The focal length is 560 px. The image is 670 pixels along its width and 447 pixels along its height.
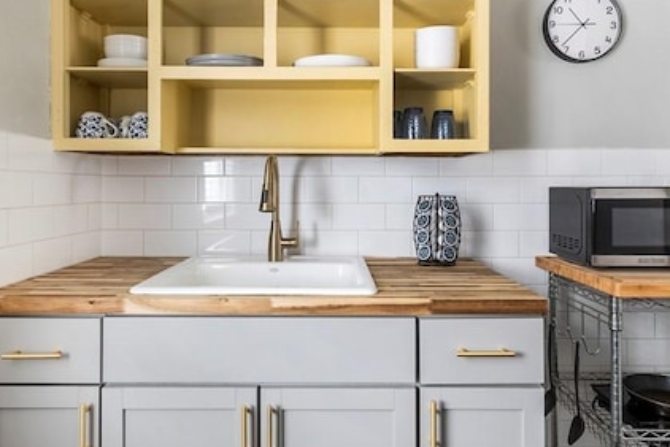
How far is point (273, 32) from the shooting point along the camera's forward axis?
71.1 inches

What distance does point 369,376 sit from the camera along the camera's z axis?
1.46 metres

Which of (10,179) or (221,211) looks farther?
(221,211)

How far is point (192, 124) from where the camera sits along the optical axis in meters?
2.14

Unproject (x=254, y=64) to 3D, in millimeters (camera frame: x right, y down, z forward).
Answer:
(-269, -535, 1854)

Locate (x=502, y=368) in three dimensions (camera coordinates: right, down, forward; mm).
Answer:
(428, 370, 1452)

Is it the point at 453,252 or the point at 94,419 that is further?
the point at 453,252

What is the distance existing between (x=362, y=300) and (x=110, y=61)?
3.86ft

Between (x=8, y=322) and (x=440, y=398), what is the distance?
1.12 metres

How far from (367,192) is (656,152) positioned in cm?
112

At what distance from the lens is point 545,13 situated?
2.12m

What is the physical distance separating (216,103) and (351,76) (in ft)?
1.97

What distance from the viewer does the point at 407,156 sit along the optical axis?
2120 millimetres

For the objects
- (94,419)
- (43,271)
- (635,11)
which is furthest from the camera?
(635,11)

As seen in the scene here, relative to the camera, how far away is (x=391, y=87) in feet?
5.99

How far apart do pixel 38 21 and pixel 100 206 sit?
0.71 m

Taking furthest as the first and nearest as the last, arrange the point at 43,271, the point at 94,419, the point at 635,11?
the point at 635,11
the point at 43,271
the point at 94,419

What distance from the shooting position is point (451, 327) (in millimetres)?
1455

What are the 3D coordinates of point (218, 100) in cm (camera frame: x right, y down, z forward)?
(-45, -48, 214)

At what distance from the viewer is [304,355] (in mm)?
1450

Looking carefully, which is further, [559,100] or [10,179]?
[559,100]

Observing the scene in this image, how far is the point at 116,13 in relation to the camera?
1962mm

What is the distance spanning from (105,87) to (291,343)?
1307mm
